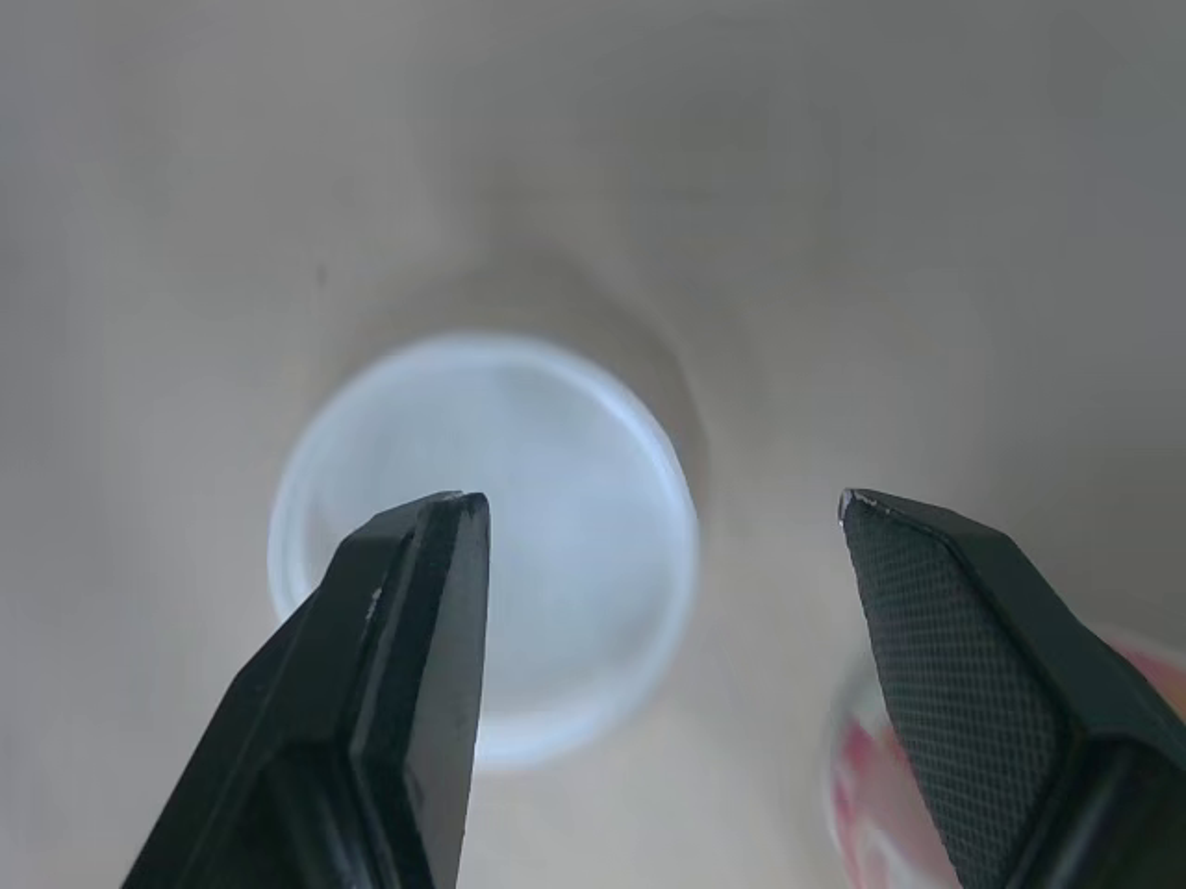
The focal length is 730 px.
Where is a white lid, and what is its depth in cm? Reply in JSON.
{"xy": [508, 417], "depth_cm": 11.7}
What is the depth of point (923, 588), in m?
0.079
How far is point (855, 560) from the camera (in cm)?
10.3
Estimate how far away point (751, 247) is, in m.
0.115
